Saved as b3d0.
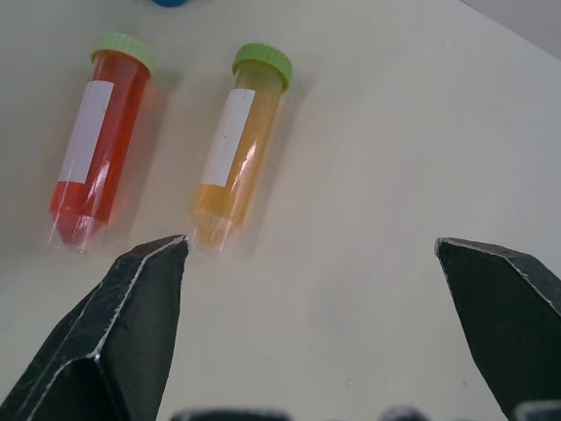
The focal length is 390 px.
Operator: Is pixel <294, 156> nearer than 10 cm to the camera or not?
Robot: No
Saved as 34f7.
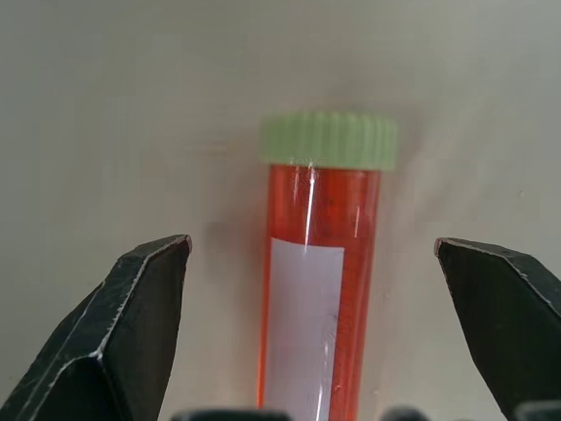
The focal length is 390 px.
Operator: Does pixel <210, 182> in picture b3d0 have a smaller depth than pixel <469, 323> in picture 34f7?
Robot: No
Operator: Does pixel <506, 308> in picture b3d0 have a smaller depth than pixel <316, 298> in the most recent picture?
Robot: Yes
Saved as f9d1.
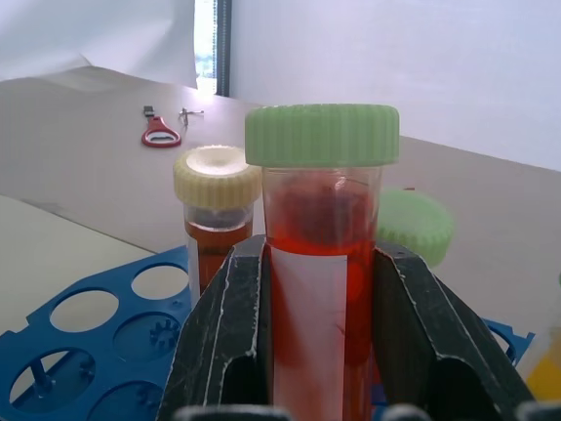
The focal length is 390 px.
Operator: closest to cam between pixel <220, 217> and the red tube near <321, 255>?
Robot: The red tube near <321, 255>
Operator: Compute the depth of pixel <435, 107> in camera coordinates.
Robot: ~78.4 cm
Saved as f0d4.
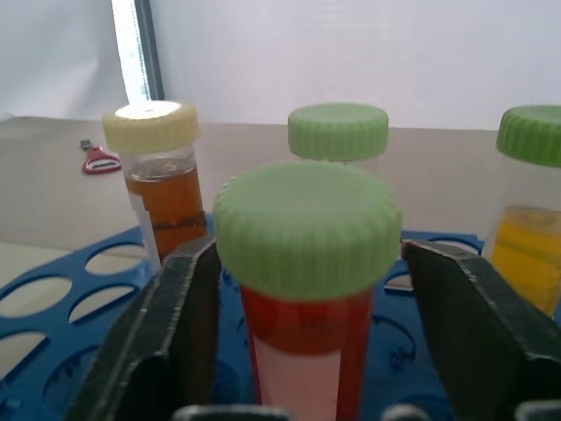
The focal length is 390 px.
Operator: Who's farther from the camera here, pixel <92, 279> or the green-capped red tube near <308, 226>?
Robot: Pixel <92, 279>
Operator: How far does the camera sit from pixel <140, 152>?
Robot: ~13.9 cm
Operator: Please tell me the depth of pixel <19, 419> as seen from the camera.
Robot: ~11.2 cm
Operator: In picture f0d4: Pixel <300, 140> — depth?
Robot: ~12.7 cm
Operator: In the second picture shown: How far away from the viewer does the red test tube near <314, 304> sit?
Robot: ~9.5 cm
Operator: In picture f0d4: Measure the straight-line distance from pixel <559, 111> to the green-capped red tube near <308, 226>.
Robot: ~10.6 cm
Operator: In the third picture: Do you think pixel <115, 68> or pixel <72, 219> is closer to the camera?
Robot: Pixel <72, 219>
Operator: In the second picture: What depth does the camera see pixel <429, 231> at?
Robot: ~12.5 cm
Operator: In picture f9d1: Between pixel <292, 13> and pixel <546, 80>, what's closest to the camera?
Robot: Pixel <546, 80>
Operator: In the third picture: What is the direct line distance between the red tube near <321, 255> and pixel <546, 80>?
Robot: ~80.7 cm
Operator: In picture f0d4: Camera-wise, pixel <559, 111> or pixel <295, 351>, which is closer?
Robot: Pixel <295, 351>
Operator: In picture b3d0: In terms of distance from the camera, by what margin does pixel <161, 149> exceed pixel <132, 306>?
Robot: ~16.5 cm
